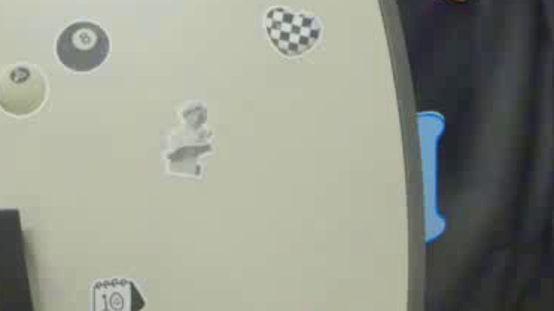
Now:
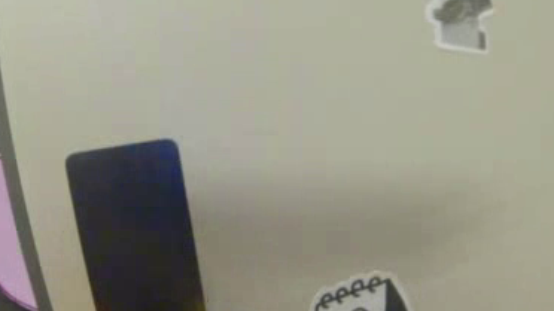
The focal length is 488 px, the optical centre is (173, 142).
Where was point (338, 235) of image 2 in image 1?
[103, 259]
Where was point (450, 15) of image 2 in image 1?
[178, 156]
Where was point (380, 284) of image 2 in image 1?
[127, 283]
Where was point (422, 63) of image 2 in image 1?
[155, 183]
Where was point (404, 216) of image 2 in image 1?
[138, 254]
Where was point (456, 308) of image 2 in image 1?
[174, 306]
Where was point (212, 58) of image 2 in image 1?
[48, 174]
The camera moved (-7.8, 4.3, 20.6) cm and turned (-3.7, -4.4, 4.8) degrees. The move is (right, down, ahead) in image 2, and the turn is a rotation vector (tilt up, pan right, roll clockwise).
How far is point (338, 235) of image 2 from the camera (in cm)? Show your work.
Same point in image 1: (103, 259)
Lens distortion: too large to triangulate
Depth by eye ≈ 16.8 cm
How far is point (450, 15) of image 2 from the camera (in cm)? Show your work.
Same point in image 1: (178, 156)
Lens distortion: too large to triangulate
Depth by eye ≈ 16.8 cm
